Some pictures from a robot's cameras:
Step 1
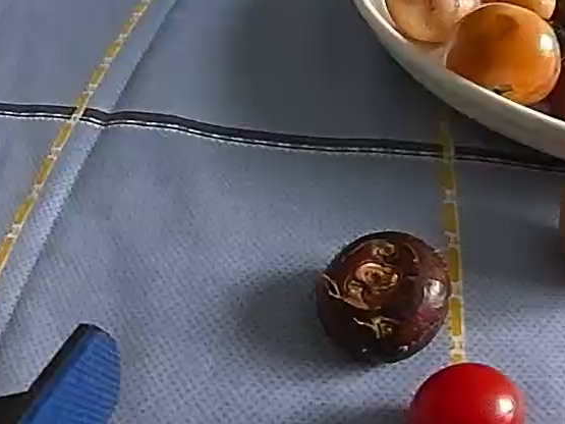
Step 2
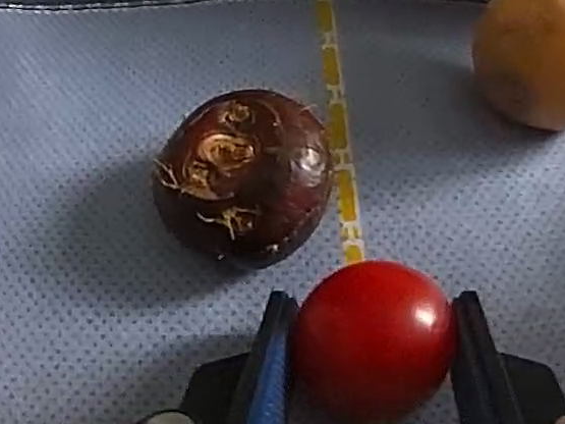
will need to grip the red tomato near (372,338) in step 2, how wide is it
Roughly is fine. 29 millimetres
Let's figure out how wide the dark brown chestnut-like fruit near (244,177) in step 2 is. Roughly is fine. 37 millimetres
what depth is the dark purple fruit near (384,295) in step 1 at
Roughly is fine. 176 millimetres
